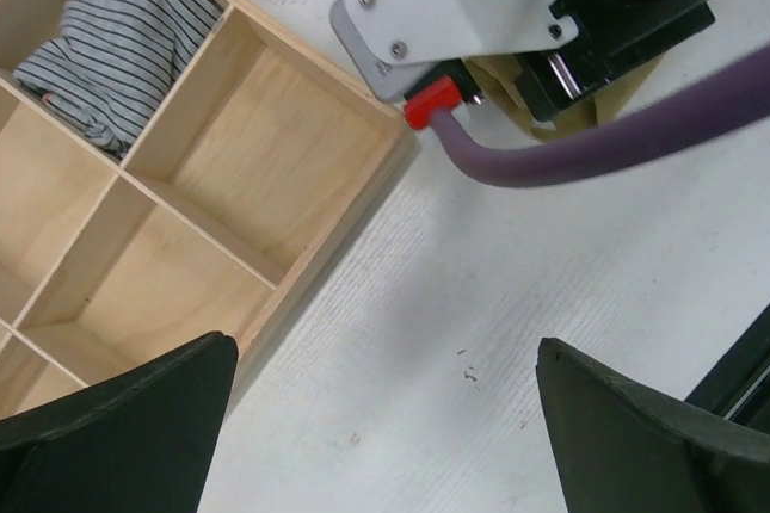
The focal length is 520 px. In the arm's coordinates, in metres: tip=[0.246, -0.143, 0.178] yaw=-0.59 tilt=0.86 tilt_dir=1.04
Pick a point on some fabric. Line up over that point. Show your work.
Fabric: pixel (103, 72)
Going straight down, the gripper lands at: (413, 307)
Error right in the image ≈ -0.168 m
Error up in the image ≈ 0.128 m
Image right, in the arm's axes = (cos(yaw), sin(yaw)) = (cos(-0.59), sin(-0.59)) = (0.831, -0.556)
Image up, in the arm's axes = (-sin(yaw), cos(yaw)) = (0.556, 0.831)
Move = error right * image right + error up * image up = -0.168 * (0.831, -0.556) + 0.128 * (0.556, 0.831) = (-0.068, 0.200) m
New position = tip + move = (0.246, -0.143) + (-0.068, 0.200) = (0.178, 0.057) m
Distance to move = sqrt((-0.068)^2 + 0.200^2) = 0.211 m
Lined up to begin with (within 0.02 m)? 0.211 >= 0.02, so no
